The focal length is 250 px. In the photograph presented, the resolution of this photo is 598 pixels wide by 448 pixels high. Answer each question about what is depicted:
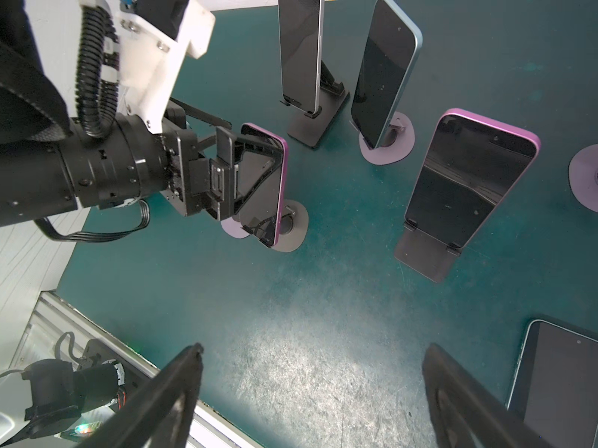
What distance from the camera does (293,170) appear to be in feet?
1.446

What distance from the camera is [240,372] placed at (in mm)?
404

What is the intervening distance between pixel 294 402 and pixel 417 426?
0.160m

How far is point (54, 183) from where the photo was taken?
6.09 inches

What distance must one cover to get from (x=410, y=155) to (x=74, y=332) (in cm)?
73.9

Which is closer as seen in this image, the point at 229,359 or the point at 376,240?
the point at 376,240

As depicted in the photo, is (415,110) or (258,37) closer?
(415,110)

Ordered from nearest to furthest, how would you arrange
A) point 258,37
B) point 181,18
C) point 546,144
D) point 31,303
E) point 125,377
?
point 181,18 → point 546,144 → point 125,377 → point 258,37 → point 31,303

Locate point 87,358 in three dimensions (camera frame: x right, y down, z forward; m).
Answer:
(-0.413, 0.246, 0.525)

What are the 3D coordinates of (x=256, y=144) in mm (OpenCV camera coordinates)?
(-34, -63, 210)

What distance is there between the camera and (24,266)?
59.8 centimetres

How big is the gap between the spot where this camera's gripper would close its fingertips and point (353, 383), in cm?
29.4

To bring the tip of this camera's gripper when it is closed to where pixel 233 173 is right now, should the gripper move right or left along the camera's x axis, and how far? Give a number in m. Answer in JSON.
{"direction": "left", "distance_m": 0.054}

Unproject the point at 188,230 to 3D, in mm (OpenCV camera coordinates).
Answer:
(-214, 12, 505)

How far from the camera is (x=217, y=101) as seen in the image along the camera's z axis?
551 millimetres

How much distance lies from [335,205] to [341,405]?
26.0 centimetres

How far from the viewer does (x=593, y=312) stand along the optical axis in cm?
25.9

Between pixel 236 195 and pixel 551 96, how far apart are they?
0.423 m

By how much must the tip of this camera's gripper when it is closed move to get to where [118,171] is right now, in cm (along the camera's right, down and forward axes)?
(-12.5, -8.1, 7.9)

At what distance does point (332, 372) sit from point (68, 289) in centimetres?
62.6

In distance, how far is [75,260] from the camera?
0.620 metres

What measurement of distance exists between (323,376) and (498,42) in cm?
52.3

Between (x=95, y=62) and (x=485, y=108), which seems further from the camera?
(x=485, y=108)

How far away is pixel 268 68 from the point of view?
1.687 ft

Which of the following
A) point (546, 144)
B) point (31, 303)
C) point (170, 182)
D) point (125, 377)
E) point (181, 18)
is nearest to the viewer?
point (181, 18)

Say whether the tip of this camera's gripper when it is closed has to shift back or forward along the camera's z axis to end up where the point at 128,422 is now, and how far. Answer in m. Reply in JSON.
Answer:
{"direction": "back", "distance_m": 0.033}

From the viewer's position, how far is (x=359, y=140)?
1.323 ft
